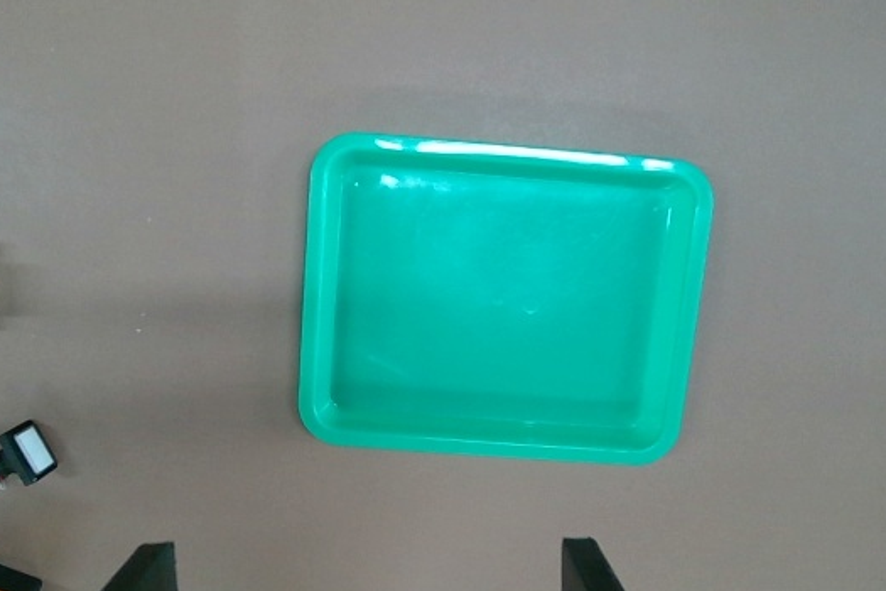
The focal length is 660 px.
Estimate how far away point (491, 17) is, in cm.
53.6
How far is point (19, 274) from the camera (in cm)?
56.4
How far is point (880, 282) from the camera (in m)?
0.575
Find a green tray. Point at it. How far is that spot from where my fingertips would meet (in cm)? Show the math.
Where the fingertips would meet: pixel (369, 551), depth ≈ 16.4 cm
Green tray: pixel (503, 292), depth ≈ 57.3 cm
Forward = object depth − fingertip depth = 57.3 − 16.4 = 40.9 cm
Right of the fingertips ≈ 9.1 cm
Down from the fingertips ≈ -7.8 cm
Distance = √(forward² + right² + down²) = √(40.9² + 9.1² + (-7.8)²) = 42.6 cm
